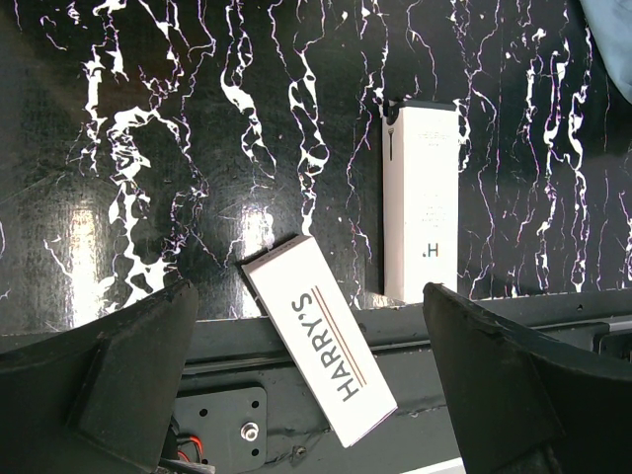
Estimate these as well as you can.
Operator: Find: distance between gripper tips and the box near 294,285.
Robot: about 5.5 in
